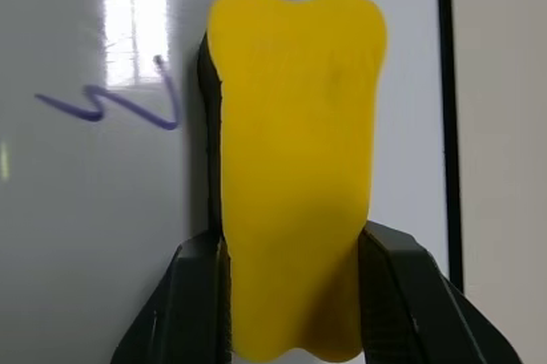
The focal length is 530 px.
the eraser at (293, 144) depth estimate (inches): 4
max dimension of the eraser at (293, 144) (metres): 0.06
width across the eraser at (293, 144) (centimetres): 3
